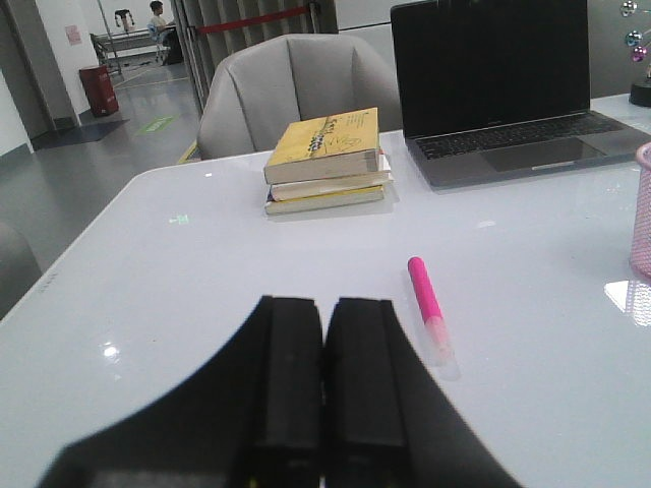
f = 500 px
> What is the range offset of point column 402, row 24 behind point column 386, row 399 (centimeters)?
Point column 402, row 24 is 69.4 cm farther back.
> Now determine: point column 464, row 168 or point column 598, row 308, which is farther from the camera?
Point column 464, row 168, I'd say.
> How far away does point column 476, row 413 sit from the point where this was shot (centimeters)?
About 31.3 cm from the camera.
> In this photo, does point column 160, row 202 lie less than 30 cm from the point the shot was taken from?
No
